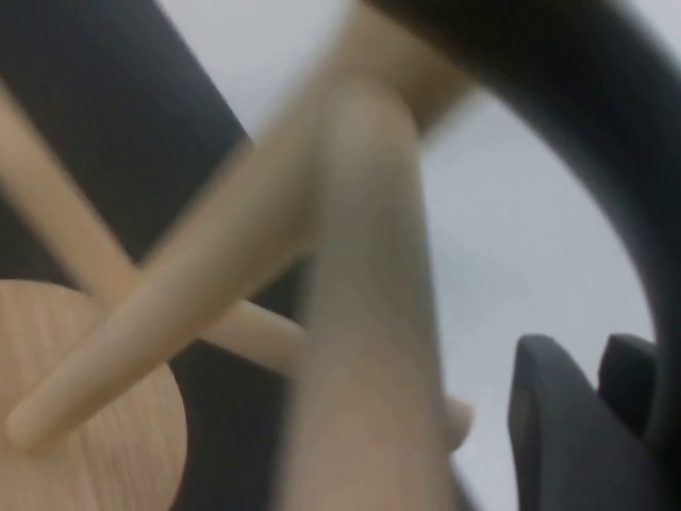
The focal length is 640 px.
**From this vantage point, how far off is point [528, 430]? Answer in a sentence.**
The camera is separated from point [528, 430] by 111 millimetres.

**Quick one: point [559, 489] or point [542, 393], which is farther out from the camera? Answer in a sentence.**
Given point [542, 393] and point [559, 489], the farther one from the lens is point [542, 393].

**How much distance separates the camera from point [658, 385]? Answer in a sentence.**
Relative to the camera, point [658, 385] sits at a depth of 95 millimetres.

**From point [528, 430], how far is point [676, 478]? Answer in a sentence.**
The distance of point [528, 430] from point [676, 478] is about 35 millimetres.

